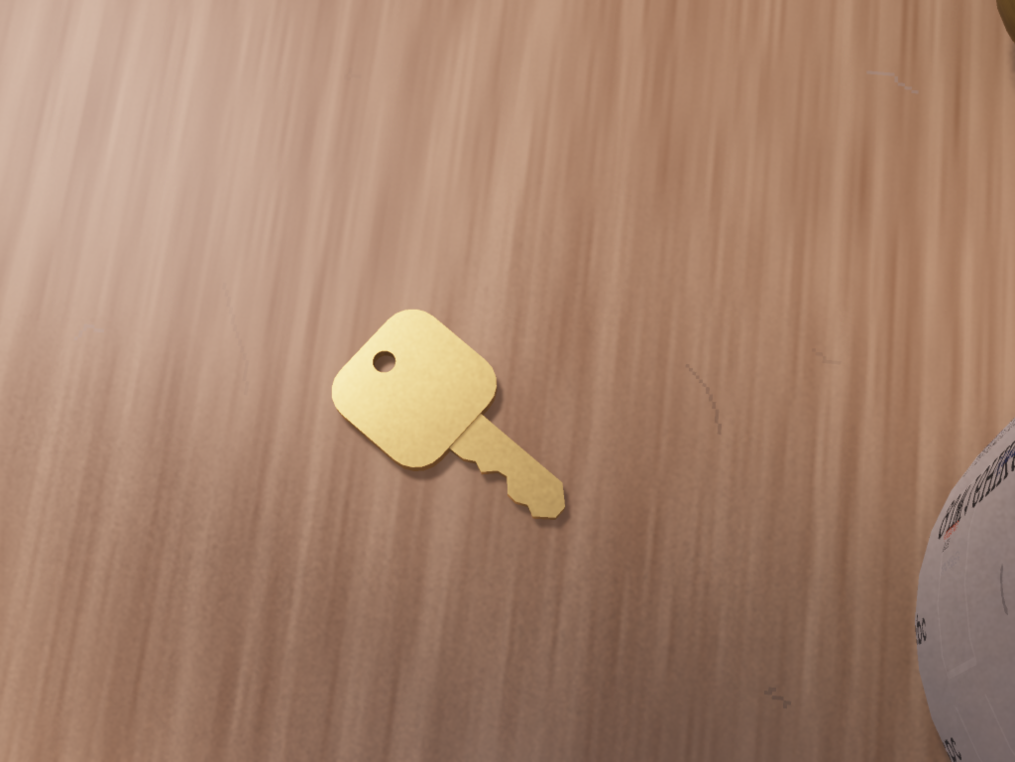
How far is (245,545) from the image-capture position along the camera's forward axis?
270mm

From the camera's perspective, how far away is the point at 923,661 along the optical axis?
0.251 m

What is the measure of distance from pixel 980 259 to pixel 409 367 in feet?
0.331

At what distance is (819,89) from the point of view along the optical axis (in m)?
0.292

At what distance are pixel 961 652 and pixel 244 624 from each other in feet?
0.375

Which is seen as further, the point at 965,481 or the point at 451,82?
the point at 451,82

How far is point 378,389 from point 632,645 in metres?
0.061

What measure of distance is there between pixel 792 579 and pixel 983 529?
2.06 inches

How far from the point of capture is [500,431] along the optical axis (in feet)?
0.894

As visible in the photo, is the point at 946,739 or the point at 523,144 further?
the point at 523,144

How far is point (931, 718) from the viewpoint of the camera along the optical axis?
0.847 ft

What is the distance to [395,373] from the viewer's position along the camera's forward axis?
27.5 centimetres

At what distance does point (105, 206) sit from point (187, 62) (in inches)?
1.24

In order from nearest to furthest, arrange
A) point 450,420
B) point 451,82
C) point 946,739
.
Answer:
point 946,739, point 450,420, point 451,82

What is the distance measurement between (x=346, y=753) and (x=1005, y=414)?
12.3cm

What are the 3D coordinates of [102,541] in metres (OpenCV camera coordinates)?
(-0.068, 0.027, 0.271)

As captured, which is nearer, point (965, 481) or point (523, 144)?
point (965, 481)

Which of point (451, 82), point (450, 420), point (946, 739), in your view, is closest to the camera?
point (946, 739)

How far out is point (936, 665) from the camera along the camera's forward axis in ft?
0.798

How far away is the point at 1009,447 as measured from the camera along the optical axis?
219 millimetres

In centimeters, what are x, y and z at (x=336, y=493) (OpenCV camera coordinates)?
(-2.9, 1.9, 27.3)

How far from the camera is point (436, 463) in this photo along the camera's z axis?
273 millimetres

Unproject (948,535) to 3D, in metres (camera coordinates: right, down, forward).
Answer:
(0.066, 0.023, 0.243)
